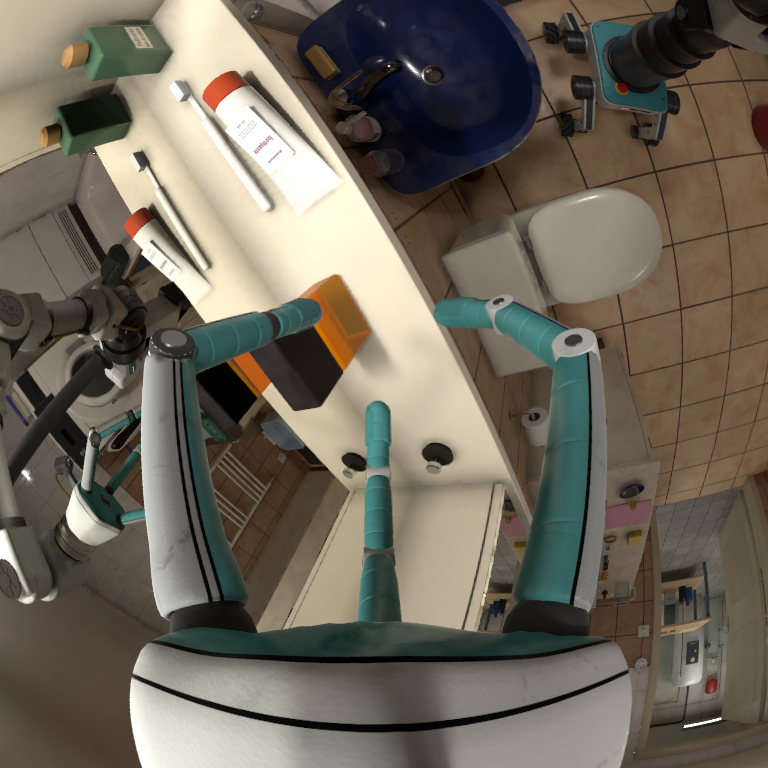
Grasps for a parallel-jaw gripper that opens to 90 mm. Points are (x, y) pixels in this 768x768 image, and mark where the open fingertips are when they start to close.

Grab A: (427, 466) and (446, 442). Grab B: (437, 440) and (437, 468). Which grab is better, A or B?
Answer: B

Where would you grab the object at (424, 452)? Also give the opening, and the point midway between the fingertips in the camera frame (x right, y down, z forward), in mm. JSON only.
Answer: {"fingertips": [[413, 447], [462, 461]], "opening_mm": 61, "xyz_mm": [64, 84, 386]}

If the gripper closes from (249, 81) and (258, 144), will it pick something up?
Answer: No

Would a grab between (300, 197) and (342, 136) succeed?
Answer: No

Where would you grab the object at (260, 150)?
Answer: [[249, 157], [286, 95]]

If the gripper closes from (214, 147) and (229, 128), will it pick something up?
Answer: Yes

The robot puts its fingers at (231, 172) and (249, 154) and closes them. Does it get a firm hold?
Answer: Yes

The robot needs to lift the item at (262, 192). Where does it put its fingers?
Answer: [[213, 150], [232, 127]]

